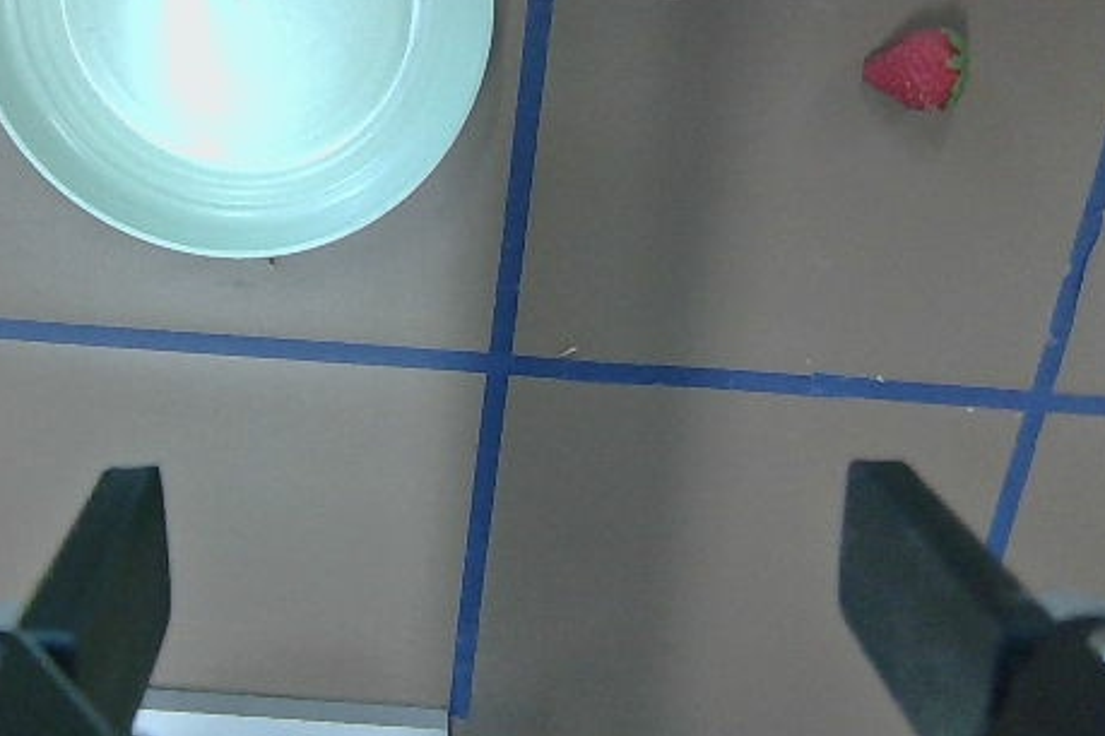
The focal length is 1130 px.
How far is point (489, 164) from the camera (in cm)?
45.8
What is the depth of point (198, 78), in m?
0.441
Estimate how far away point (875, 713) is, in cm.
55.0
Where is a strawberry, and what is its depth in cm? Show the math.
Position in the image: (918, 70)
Opposite edges: (863, 68), (966, 68)
Apparent span = 966 - 863 = 103 px
True span ≈ 3.7 cm
Distance = focal length × true span / apparent span = 1130 × 3.7 / 103 = 40.6 cm
